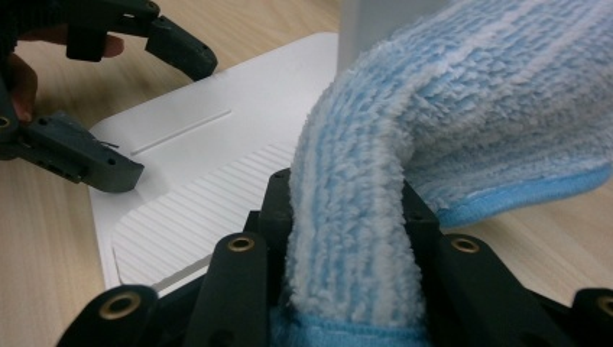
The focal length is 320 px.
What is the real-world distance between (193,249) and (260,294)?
78mm

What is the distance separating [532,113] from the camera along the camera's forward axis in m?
0.08

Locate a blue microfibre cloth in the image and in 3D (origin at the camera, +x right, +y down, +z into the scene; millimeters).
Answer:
(362, 217), at (12, 10, 70)

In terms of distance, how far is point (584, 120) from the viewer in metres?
0.09

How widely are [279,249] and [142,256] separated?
0.267 feet

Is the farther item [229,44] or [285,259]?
[229,44]

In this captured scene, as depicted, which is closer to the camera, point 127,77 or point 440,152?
point 440,152

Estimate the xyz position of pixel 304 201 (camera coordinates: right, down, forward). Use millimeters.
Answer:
(0, 7, 75)

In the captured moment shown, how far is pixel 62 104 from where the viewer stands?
0.21 m

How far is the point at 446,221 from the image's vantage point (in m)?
0.10

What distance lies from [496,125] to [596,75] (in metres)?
0.03

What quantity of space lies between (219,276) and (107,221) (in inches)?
4.27

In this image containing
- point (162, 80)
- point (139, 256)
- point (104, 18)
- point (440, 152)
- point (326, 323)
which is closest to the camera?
point (326, 323)

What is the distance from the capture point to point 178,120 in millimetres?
174

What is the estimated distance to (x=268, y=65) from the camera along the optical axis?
197 millimetres

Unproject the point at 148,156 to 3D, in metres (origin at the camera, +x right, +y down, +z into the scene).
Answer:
(-0.081, -0.008, 0.161)

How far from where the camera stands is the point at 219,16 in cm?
25.8

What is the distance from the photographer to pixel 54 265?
5.69 inches
